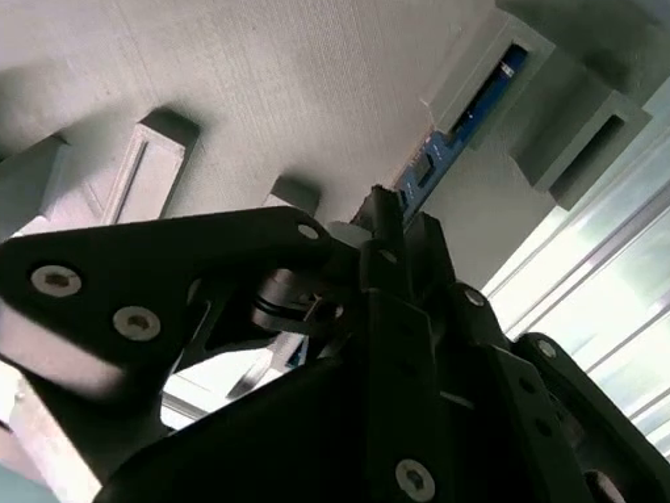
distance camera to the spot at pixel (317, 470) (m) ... 0.07
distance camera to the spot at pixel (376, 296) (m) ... 0.10
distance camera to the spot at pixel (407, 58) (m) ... 0.16
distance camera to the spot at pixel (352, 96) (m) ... 0.17
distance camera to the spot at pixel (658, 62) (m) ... 0.16
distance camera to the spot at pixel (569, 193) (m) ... 0.15
